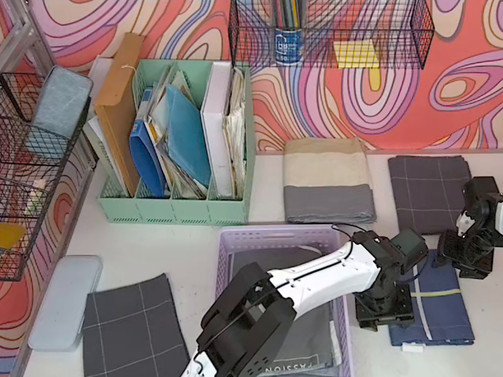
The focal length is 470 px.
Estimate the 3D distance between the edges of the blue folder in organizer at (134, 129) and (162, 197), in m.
0.19
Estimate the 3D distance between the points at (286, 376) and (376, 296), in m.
0.23
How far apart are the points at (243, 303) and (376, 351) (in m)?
0.42
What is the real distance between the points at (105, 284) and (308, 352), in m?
0.46
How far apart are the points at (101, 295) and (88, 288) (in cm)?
3.0
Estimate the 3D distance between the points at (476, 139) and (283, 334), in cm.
91.9
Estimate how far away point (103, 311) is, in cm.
93.1
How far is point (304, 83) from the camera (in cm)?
111.4
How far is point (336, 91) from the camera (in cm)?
113.0
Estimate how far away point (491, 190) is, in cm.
85.1
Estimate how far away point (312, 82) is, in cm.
110.9
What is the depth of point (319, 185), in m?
1.16
